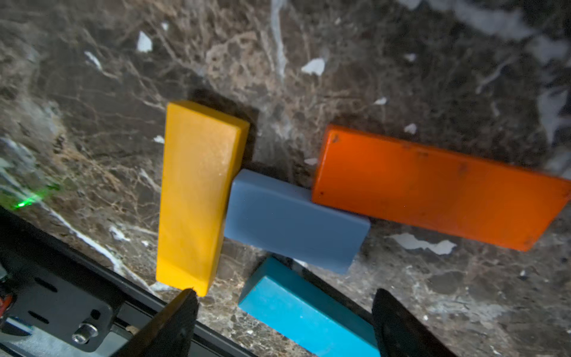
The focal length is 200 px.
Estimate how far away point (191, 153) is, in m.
0.080
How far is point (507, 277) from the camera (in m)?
0.101
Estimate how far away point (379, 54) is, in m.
0.073
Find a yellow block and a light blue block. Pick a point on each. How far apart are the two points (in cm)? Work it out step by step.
Yellow block: pixel (205, 136), depth ≈ 7.7 cm
Light blue block: pixel (274, 218), depth ≈ 8.7 cm
Offset in the image plane ≈ 4.0 cm
Depth offset = 8.7 - 7.7 = 1.0 cm
Straight-line distance = sqrt(offset in the image plane^2 + depth offset^2) = sqrt(4.0^2 + 1.0^2) = 4.1 cm
